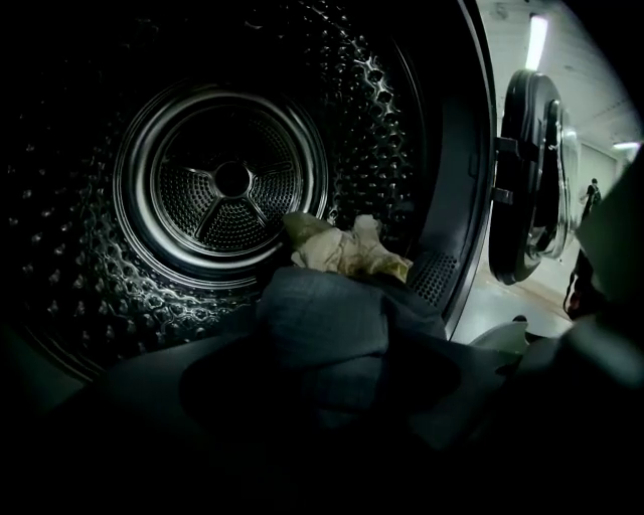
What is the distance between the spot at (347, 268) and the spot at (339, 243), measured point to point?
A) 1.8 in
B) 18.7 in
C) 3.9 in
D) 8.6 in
A

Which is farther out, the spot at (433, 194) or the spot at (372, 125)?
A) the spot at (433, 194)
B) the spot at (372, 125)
B

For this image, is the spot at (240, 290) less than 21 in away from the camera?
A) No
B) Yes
B

